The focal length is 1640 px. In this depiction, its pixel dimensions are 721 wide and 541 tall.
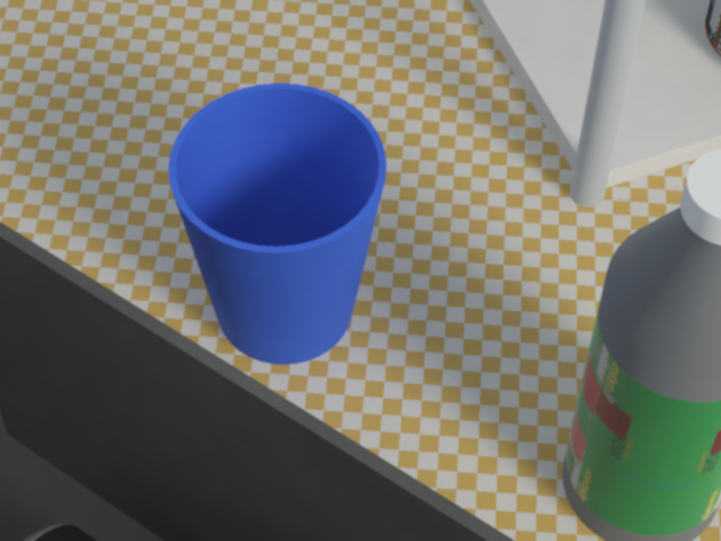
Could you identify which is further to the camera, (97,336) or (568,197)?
(568,197)

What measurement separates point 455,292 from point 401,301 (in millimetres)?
25

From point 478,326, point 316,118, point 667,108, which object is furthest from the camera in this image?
point 667,108

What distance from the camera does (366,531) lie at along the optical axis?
0.54 meters

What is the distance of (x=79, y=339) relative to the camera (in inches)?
22.48

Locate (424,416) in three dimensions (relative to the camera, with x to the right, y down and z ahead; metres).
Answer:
(0.027, 0.063, 0.707)

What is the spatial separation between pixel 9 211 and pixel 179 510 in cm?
20.6

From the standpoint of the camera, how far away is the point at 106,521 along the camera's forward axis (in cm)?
67.3

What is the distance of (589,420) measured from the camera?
0.63 metres

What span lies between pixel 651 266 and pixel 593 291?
0.19m

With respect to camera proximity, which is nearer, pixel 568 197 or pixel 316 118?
pixel 316 118

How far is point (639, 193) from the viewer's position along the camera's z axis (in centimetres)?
77.9

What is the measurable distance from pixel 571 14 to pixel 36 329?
1.183ft

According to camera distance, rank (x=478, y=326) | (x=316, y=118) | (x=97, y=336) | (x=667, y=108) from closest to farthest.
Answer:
(x=97, y=336)
(x=316, y=118)
(x=478, y=326)
(x=667, y=108)

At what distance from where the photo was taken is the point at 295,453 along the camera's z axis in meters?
0.53

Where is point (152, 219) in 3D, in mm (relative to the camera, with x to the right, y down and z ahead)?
(-97, -24, 767)

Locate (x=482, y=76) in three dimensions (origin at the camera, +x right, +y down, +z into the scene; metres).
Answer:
(0.061, -0.097, 0.822)

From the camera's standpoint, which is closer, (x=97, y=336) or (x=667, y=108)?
(x=97, y=336)

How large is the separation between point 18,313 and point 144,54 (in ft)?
0.89

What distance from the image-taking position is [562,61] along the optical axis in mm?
810

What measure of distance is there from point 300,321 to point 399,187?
0.12 m

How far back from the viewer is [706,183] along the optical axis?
529 millimetres

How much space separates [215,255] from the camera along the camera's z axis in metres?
0.65
